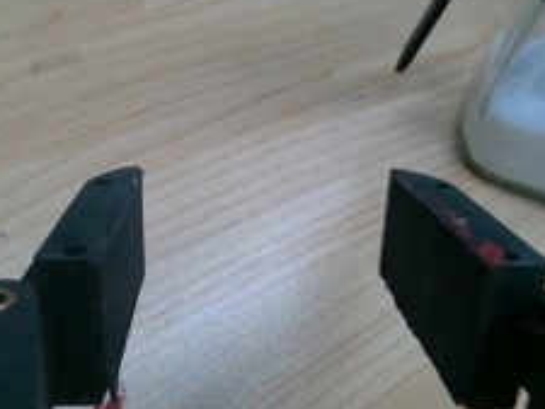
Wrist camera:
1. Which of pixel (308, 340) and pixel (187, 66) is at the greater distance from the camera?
Pixel (187, 66)
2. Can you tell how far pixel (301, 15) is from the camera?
Approx. 10.8 inches
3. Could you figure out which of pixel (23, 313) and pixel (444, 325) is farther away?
Pixel (444, 325)
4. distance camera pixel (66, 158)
Approx. 6.7 inches
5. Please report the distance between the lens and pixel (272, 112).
Approx. 8.3 inches
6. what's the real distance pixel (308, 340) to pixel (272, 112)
Approx. 3.9 inches
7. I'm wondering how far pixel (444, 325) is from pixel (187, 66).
Approx. 6.7 inches
